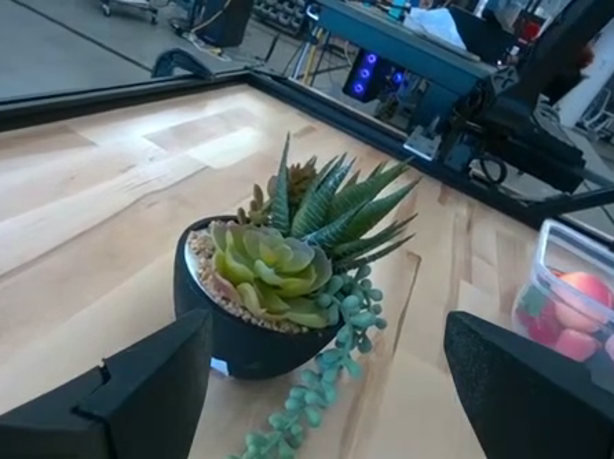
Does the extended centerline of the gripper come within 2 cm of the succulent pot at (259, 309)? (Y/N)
N

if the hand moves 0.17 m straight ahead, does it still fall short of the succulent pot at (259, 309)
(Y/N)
N

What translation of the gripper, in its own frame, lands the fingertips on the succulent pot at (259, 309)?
2.4 cm left, 3.8 cm down, 8.4 cm forward

